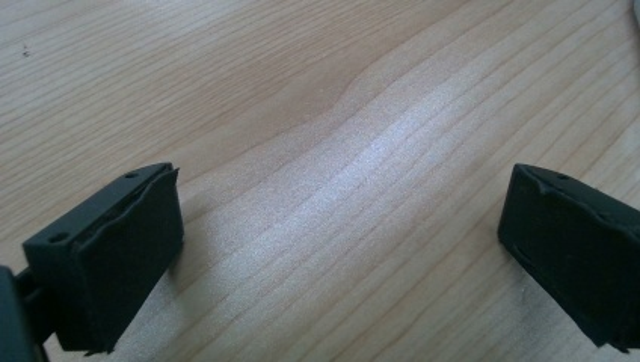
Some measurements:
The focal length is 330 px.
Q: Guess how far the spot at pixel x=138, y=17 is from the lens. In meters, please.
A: I'd estimate 0.130 m.
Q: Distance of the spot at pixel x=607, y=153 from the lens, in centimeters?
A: Somewhere near 10.9 cm.
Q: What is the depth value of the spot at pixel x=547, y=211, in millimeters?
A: The spot at pixel x=547, y=211 sits about 73 mm away.
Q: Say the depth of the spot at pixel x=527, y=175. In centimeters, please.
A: Looks like 7.8 cm.
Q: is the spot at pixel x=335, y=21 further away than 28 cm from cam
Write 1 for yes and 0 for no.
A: 0
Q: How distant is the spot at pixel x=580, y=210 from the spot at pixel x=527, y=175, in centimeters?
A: That's roughly 1.5 cm.
